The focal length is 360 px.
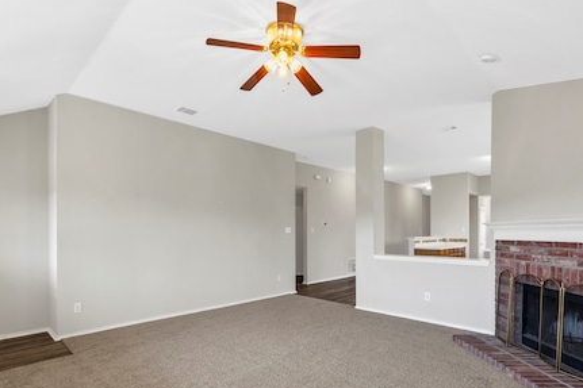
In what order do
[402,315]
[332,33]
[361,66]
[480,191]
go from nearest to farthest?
[332,33] → [361,66] → [402,315] → [480,191]

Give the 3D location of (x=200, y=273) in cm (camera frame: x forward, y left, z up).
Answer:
(508, 131, -116)

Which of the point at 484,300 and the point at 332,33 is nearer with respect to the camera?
the point at 332,33

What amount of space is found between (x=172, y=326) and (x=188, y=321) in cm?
28

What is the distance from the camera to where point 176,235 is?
4.85 m

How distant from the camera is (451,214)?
31.2 ft

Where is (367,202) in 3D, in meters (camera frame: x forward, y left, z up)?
(5.25, -1.08, -0.13)

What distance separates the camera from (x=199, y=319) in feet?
14.9

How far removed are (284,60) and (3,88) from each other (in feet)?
8.58

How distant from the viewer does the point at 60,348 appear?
11.4ft

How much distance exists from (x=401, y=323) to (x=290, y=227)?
276 centimetres

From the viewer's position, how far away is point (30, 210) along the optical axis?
406cm

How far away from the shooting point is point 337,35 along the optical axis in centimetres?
283

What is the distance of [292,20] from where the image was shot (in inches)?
90.8

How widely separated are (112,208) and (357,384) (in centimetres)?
334

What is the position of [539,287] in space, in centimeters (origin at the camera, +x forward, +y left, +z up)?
(330, -224, -86)

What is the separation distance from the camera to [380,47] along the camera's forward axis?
9.86 feet

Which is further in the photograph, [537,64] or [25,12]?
[537,64]

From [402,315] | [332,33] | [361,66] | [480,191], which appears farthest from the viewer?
[480,191]

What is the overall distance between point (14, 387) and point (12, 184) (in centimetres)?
235

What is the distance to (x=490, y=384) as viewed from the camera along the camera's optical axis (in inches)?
108

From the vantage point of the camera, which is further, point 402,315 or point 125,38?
point 402,315

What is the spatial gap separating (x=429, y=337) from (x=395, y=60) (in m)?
2.85
